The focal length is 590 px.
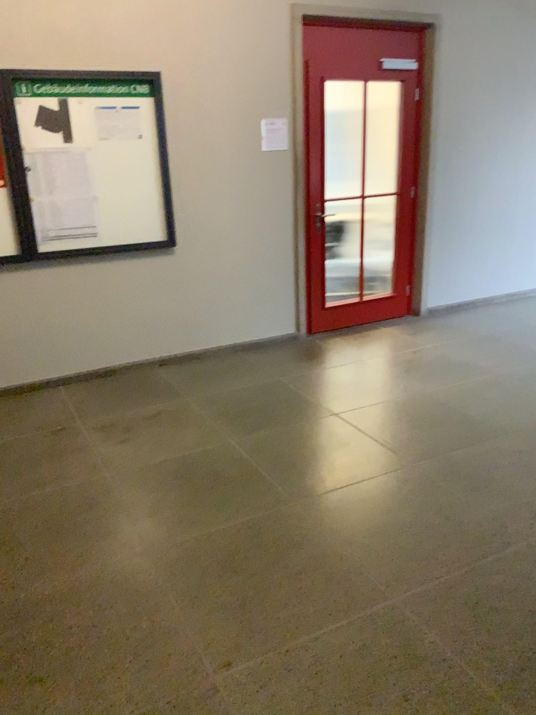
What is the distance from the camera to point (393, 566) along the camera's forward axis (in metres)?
2.21

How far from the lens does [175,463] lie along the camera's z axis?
3014mm

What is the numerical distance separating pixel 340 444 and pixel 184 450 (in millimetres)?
834

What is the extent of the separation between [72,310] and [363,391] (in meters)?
2.03

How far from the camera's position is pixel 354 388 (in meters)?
3.88

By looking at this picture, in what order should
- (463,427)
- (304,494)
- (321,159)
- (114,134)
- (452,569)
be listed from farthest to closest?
(321,159) > (114,134) > (463,427) > (304,494) > (452,569)

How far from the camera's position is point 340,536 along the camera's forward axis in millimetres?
2404

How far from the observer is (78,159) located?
12.5ft

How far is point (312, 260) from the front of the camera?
4.79 meters

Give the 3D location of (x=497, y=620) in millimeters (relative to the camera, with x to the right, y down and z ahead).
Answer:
(754, 886, 1944)

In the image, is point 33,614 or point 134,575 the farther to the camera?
point 134,575

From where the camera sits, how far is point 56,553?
7.72ft

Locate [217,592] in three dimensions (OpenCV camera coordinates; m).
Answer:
(-0.17, 0.86, 2.11)

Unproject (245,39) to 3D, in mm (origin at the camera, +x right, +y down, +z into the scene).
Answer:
(-146, -2145, 4098)

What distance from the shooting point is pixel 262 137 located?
4340 millimetres

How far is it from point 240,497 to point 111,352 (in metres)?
1.95

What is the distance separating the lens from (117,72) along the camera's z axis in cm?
376

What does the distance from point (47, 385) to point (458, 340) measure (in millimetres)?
3136

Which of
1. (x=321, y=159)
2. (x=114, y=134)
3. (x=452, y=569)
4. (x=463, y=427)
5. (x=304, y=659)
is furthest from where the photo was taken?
(x=321, y=159)

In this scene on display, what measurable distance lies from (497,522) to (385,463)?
63cm

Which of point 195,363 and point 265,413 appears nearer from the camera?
point 265,413

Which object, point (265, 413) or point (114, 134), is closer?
point (265, 413)

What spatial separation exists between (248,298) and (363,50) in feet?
6.90
